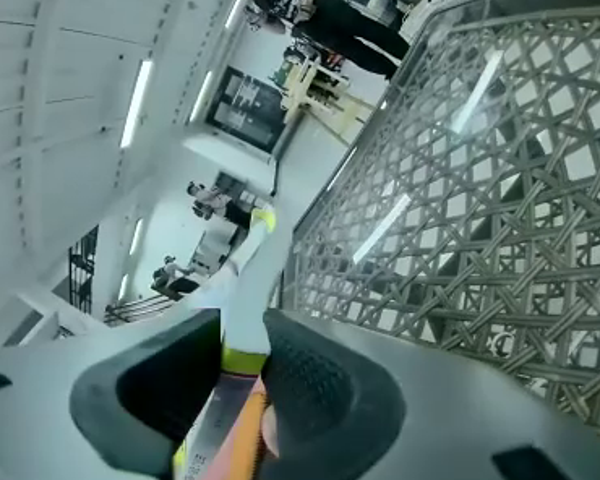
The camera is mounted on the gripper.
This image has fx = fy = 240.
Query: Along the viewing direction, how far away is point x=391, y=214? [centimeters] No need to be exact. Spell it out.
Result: Thirty-five centimetres.
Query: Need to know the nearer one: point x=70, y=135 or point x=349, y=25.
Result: Point x=349, y=25.
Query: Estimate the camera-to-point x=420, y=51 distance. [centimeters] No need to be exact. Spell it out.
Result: Thirty-nine centimetres.
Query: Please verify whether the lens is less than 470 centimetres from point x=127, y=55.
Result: Yes.
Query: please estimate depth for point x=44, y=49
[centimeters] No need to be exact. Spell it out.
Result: Eighty-four centimetres.
